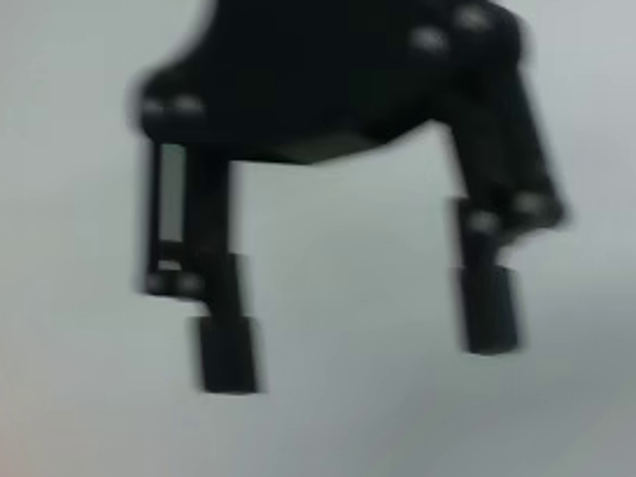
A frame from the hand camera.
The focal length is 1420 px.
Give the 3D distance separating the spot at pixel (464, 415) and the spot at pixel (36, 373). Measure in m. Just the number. 0.152
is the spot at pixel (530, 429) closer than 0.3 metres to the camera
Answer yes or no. No.
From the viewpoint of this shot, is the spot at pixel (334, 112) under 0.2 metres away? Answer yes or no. No.
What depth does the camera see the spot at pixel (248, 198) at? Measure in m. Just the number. 0.537
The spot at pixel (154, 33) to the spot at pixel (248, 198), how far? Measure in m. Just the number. 0.106
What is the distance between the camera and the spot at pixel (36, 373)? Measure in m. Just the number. 0.502
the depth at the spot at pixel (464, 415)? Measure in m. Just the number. 0.468
